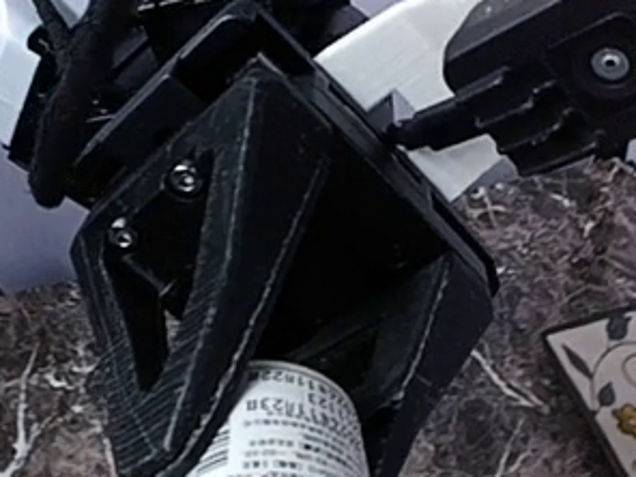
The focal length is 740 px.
what is distance of the spot at pixel <355, 67> to the camera
A rough figure will do.
=> 17 cm
Could you estimate how far the spot at pixel <548, 220> is from the camera? A rough figure will do.
=> 71 cm
Between the spot at pixel <256, 226> and the spot at pixel <383, 91>, how far is it? A rough figure will do.
=> 6 cm
Work out which of the spot at pixel <383, 91> and the spot at pixel <596, 475> is closer to the camera.
=> the spot at pixel <383, 91>
How far would I have to move to get from the spot at pixel <450, 340> to the spot at pixel <11, 67> in a straight line? A rough figure will do.
=> 19 cm
Distance of the spot at pixel <256, 226> from the lens? A rough figure will do.
=> 13 cm
